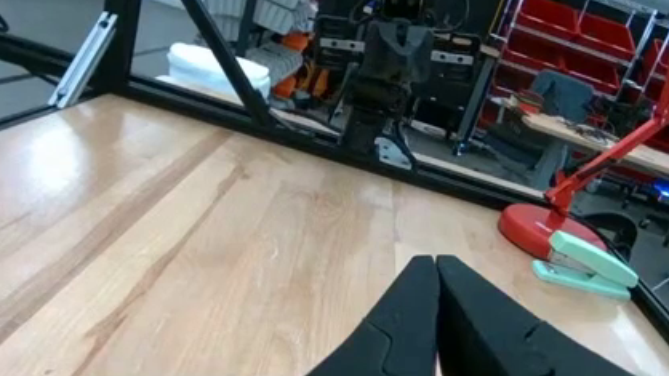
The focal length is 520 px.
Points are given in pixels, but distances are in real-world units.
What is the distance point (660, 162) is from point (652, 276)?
96.1cm

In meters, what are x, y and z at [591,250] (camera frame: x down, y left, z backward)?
(0.072, -0.294, -0.565)

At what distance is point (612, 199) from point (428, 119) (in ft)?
5.28

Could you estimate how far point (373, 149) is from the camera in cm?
76.1

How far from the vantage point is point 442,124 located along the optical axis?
412.0 cm

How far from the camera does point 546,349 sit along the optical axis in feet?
0.21

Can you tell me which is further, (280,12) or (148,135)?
(280,12)

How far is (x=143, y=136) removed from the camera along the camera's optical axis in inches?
25.25

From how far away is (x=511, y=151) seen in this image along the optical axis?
3487mm

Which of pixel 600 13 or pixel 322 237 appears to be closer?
pixel 322 237

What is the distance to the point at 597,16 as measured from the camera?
3.93 m

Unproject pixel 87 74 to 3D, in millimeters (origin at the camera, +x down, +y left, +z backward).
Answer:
(-145, 313, -688)

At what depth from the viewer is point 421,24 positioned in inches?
23.35

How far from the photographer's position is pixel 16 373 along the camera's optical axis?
0.29 m

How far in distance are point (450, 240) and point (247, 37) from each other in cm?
236.4

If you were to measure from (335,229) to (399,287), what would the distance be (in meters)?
0.47

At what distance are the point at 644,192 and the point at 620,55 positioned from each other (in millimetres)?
1124

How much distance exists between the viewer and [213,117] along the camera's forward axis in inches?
29.62

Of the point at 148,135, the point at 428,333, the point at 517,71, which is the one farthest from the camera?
the point at 517,71

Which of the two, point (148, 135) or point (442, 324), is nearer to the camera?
point (442, 324)

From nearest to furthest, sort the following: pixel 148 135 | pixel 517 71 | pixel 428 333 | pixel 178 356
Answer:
pixel 428 333 → pixel 178 356 → pixel 148 135 → pixel 517 71

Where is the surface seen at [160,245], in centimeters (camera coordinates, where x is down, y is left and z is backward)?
(4.7, 14.0, -43.6)

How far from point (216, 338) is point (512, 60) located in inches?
164.67
